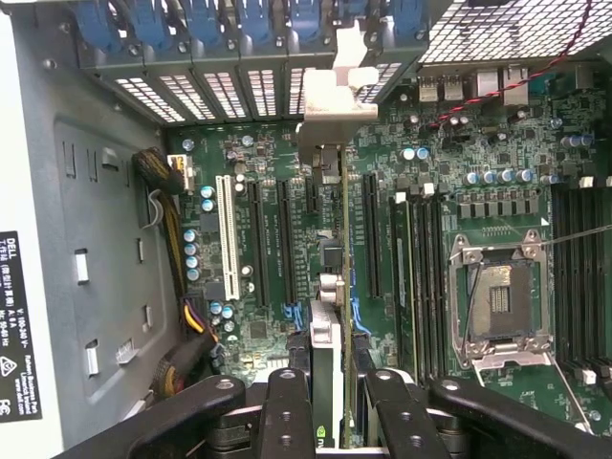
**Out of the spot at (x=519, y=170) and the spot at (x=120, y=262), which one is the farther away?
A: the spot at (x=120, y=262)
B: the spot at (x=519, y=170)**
B

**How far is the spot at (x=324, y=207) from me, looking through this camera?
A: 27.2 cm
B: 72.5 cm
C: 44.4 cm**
A

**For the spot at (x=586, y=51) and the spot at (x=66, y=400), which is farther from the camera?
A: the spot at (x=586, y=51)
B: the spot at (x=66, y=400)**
A

